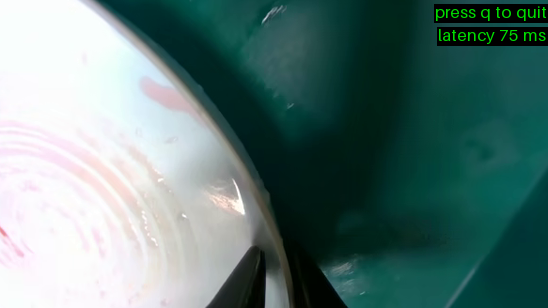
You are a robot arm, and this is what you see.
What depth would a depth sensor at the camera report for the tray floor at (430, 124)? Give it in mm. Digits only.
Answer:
73
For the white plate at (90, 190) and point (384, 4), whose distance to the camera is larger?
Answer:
white plate at (90, 190)
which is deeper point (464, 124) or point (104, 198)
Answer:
point (104, 198)
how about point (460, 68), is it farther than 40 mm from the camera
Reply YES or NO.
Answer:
YES
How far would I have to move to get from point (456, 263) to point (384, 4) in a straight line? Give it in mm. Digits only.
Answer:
73
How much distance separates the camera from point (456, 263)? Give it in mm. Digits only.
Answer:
87
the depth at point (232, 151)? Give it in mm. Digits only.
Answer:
85
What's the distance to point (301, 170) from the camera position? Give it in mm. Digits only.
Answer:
85
